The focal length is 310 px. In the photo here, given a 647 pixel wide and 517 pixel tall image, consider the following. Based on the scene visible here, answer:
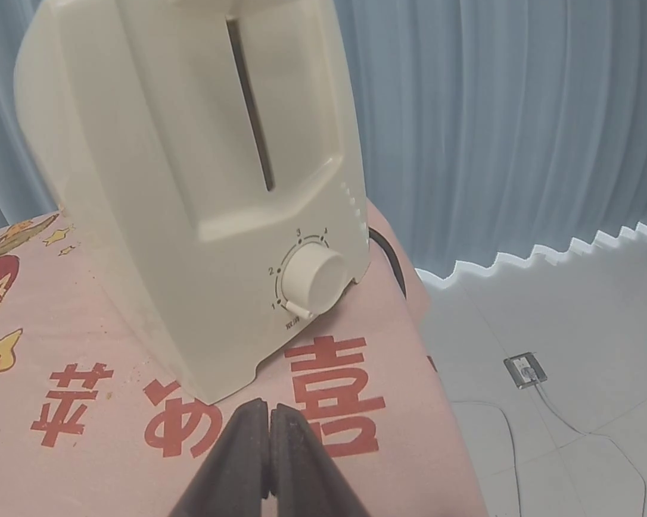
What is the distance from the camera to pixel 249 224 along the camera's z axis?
0.359 ft

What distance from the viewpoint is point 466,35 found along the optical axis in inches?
29.79

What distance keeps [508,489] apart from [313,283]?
95.1cm

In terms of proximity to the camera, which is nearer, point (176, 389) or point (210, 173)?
point (210, 173)

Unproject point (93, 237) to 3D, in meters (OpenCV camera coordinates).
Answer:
(-0.083, -0.007, 0.093)

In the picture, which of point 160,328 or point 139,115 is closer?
point 139,115

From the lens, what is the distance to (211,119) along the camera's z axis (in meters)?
0.09

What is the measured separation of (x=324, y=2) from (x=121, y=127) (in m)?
0.10

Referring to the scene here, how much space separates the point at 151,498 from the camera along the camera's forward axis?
0.10m

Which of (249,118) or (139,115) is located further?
(249,118)

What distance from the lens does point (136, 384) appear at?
140 millimetres

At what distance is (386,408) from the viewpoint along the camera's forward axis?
0.13 meters

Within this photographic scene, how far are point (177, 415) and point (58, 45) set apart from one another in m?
0.15

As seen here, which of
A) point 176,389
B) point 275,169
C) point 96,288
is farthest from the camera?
point 96,288

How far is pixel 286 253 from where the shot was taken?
0.12 m

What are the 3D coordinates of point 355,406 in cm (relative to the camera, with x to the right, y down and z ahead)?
(1.5, 6.5, 13.1)

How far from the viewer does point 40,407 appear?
0.406 feet

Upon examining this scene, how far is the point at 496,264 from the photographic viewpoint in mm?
1317

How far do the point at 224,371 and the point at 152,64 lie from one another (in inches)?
4.66

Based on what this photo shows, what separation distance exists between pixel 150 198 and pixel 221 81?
0.04 meters

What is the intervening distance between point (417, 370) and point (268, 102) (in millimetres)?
134

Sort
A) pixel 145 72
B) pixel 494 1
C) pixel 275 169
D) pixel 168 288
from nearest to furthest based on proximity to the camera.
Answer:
1. pixel 145 72
2. pixel 168 288
3. pixel 275 169
4. pixel 494 1

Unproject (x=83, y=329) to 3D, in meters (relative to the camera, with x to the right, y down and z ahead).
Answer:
(-0.164, 0.052, 0.173)
